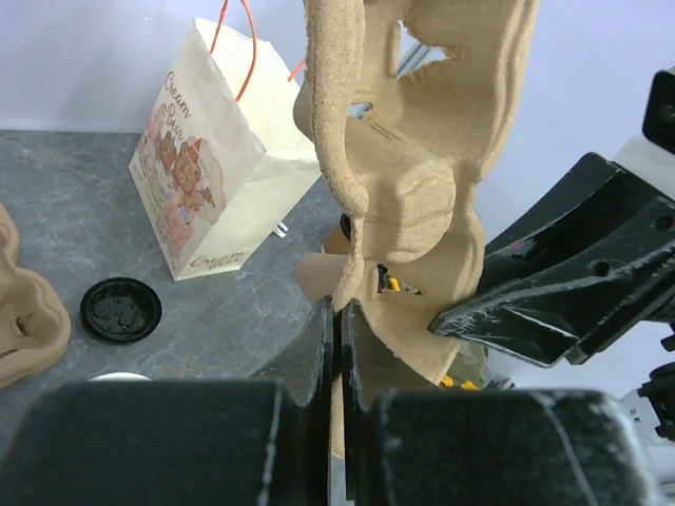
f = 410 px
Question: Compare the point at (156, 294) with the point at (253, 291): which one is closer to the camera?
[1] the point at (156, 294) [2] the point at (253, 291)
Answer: 1

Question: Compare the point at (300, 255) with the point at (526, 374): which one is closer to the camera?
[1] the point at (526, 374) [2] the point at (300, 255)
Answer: 2

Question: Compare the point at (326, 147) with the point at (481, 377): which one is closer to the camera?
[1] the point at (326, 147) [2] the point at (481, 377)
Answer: 1

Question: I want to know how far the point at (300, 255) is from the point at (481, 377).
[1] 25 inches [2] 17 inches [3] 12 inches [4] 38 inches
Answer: 2

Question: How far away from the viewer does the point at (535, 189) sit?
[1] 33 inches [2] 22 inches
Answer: 1

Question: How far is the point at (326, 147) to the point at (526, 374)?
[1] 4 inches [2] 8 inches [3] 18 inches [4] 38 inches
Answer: 4

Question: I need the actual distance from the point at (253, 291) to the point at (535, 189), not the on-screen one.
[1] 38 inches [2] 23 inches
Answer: 2

